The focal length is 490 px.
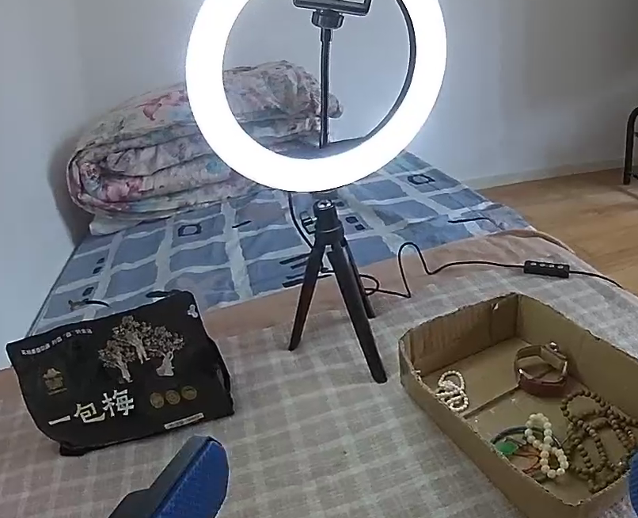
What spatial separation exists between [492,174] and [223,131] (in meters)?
1.796

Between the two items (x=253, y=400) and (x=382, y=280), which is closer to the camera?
(x=253, y=400)

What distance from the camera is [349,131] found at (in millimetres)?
1809

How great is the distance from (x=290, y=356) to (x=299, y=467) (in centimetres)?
18.3

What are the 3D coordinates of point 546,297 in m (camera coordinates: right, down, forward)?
(0.307, 0.049, 0.608)

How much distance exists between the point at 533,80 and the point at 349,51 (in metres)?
0.807

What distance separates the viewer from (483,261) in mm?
734

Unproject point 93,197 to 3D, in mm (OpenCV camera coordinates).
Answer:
(-595, -166, 1171)

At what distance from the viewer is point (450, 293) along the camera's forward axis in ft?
2.178

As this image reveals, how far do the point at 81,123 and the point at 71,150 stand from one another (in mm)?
172

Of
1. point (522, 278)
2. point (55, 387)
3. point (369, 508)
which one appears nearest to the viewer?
point (369, 508)

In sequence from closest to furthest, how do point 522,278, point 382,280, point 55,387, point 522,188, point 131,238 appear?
point 55,387 → point 522,278 → point 382,280 → point 131,238 → point 522,188

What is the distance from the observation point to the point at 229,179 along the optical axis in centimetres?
129.2

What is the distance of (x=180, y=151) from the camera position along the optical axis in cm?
122.4

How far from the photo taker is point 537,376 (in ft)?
1.536

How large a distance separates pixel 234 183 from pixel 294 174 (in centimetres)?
85.9

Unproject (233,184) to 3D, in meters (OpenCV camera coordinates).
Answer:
(-0.233, -0.200, 1.299)

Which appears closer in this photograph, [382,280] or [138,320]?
[138,320]

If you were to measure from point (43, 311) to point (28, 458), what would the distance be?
1.632ft

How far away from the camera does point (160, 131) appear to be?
3.851 feet

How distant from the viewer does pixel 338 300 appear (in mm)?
701

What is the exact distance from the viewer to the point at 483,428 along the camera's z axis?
1.399 ft

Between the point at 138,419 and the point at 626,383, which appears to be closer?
the point at 626,383
